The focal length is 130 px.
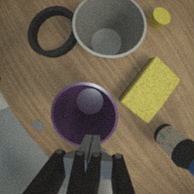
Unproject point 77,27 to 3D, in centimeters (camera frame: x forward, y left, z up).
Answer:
(14.3, 2.4, 8.2)

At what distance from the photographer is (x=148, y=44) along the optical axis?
0.733 ft

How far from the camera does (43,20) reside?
21.7cm

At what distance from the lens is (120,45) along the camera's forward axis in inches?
8.73

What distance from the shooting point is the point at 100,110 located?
0.24 m

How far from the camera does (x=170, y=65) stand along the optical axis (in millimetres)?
228

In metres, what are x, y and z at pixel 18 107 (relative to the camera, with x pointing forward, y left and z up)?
(0.248, 0.165, -0.024)

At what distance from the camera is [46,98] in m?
0.24

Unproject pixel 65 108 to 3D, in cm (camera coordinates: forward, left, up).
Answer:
(18.3, 4.4, -1.7)

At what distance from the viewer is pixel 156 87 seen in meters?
0.20

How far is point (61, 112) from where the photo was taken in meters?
0.17

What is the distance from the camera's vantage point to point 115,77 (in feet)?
0.77
